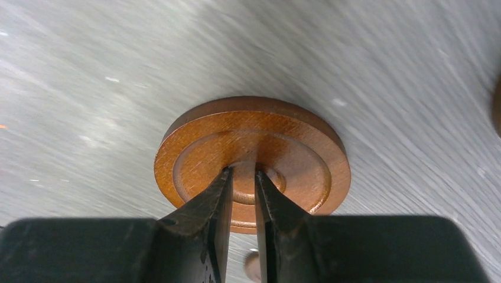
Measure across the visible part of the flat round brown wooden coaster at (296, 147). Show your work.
Real span ≈ 10.8 cm
Edges: (159, 187), (340, 138)
Span in pixels = sqrt((340 - 159)^2 + (187 - 138)^2) = 188 px
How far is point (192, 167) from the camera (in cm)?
14.5
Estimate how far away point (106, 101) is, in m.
0.12
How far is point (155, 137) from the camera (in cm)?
14.0
